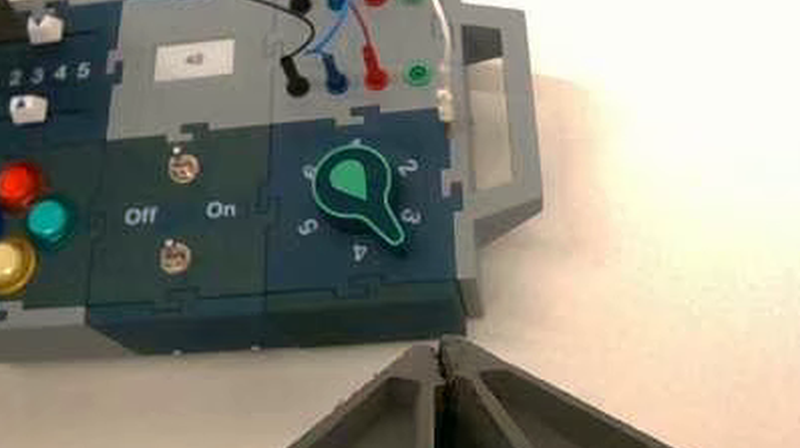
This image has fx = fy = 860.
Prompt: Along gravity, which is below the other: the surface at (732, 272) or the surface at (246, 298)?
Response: The surface at (732, 272).

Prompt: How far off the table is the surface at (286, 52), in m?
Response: 0.087 meters.

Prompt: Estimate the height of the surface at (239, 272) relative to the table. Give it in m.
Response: 0.089 meters.

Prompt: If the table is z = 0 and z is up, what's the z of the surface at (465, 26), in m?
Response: 0.086 meters.

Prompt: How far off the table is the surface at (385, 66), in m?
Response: 0.088 meters.

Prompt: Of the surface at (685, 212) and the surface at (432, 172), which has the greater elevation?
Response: The surface at (432, 172).

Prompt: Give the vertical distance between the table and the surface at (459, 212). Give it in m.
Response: 0.089 meters.

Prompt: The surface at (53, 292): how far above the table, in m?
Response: 0.090 meters.

